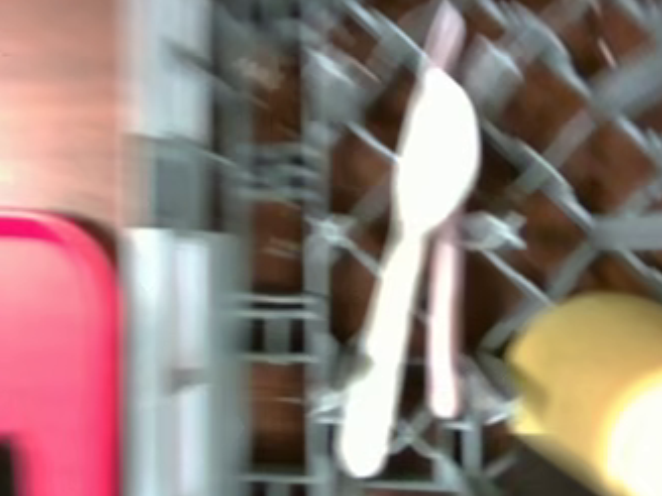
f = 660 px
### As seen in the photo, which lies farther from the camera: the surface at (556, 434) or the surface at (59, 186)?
The surface at (59, 186)

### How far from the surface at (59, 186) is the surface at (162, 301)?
About 13.9 centimetres

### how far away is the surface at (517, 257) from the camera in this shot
About 28.4 centimetres

